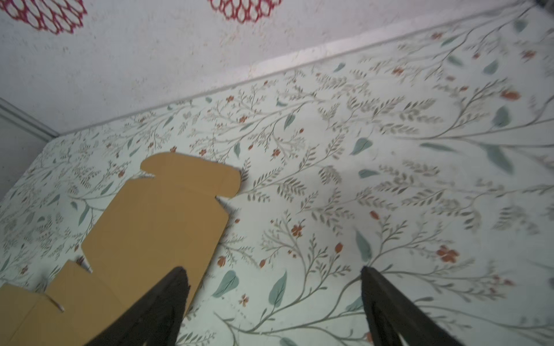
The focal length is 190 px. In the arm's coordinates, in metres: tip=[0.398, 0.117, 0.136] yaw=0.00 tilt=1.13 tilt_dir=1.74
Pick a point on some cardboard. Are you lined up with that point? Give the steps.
Cardboard: at (158, 228)
Spot straight below the gripper: (316, 301)
Error right in the image ~ -0.224 m
Error up in the image ~ 0.088 m
Image right, in the arm's axes = (cos(yaw), sin(yaw)) = (cos(0.00), sin(0.00)) = (1.000, 0.000)
Image up, in the arm's axes = (-sin(yaw), cos(yaw)) = (0.000, 1.000)
Move = error right * image right + error up * image up = -0.224 * (1.000, 0.000) + 0.088 * (0.000, 1.000) = (-0.224, 0.088) m
Goal = tip + move = (0.398, 0.117) + (-0.224, 0.088) = (0.174, 0.205) m
Distance to move = sqrt((-0.224)**2 + 0.088**2) = 0.241 m
Lined up (within 0.02 m)? 0.241 >= 0.02, so no
